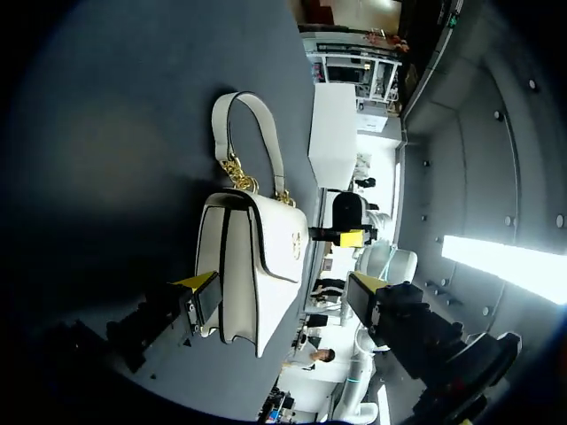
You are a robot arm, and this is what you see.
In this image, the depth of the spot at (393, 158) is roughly 15.2 feet.
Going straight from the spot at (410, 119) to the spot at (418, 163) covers 4.1 feet.
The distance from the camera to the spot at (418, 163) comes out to 11.8 feet.
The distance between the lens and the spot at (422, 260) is 10.6 feet.
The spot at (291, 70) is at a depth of 1.0 feet.
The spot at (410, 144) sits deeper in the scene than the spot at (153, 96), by 12.5 feet.
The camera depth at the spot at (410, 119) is 12.1 feet.
